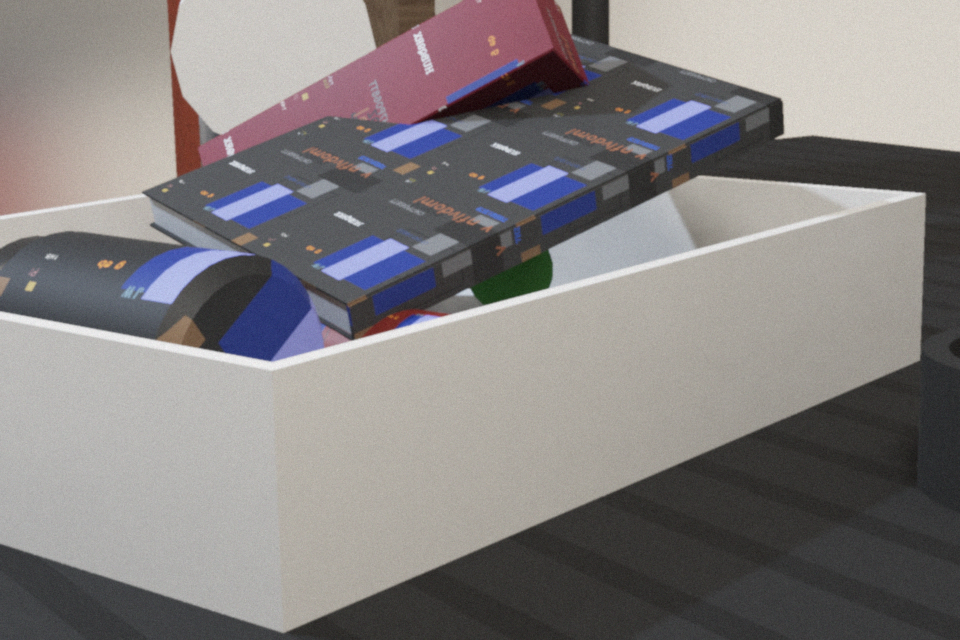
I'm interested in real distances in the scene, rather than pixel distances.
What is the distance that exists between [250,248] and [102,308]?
0.320ft

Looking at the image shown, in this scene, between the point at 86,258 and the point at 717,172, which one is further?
the point at 717,172

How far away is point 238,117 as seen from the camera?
3.203ft

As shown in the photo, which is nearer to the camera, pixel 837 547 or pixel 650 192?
pixel 837 547

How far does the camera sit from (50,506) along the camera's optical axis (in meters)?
0.558

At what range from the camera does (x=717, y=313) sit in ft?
2.169

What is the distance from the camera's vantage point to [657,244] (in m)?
0.873

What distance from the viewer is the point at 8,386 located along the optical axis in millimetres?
561

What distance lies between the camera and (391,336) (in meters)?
0.522

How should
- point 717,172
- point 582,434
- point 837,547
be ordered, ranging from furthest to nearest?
point 717,172 → point 582,434 → point 837,547

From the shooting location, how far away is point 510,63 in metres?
0.757

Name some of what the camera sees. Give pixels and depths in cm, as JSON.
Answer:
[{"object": "book", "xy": [462, 183], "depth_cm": 71.2}]

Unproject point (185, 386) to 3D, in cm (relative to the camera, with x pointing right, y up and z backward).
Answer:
(-8.3, -1.9, -50.7)

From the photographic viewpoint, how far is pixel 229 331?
1.951ft

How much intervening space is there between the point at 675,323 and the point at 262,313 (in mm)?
147

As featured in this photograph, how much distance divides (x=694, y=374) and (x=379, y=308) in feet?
0.384

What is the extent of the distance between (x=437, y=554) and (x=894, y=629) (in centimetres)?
13.9

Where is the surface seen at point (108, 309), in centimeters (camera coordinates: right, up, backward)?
(-12.3, 0.3, -59.6)
